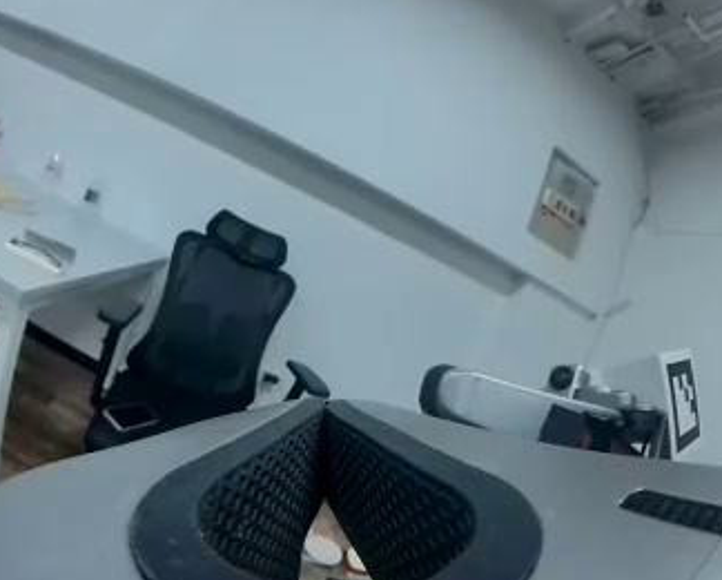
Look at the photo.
Prompt: At what distance from the camera does the point at (x=322, y=266) appear?
(A) 2 feet
(B) 9 feet
(C) 5 feet
(D) 3 feet
Response: (C) 5 feet

Prompt: Please tell me the depth of the point at (x=159, y=320) as seen from the camera.
(A) 7 feet
(B) 4 feet
Response: (B) 4 feet

Prompt: If I'm looking through this camera, how far away is the point at (x=457, y=246)?
(A) 6 feet
(B) 4 feet
(C) 2 feet
Response: (A) 6 feet

